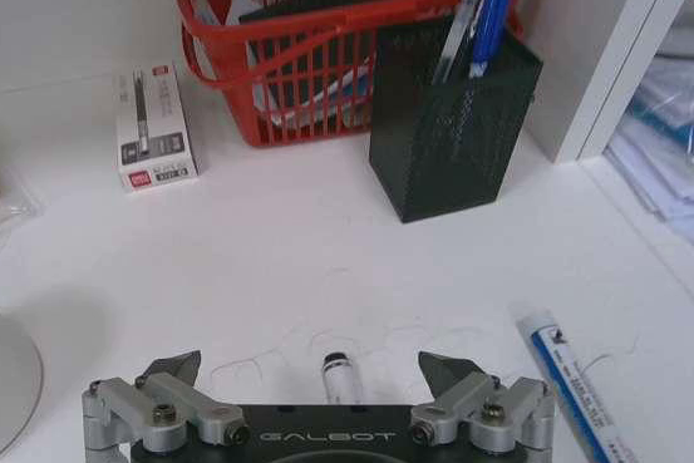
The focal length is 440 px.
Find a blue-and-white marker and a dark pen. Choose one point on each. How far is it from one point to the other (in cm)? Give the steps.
Blue-and-white marker: at (594, 427), depth ≈ 20.4 cm
Dark pen: at (338, 379), depth ≈ 24.2 cm
Offset in the image plane ≈ 11.8 cm
Depth offset = 24.2 − 20.4 = 3.8 cm
Total distance = √(offset in the image plane² + depth offset²) = √(11.8² + 3.8²) = 12.4 cm
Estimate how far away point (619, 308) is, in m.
0.256
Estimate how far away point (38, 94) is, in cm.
43.6
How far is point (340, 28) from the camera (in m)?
0.272
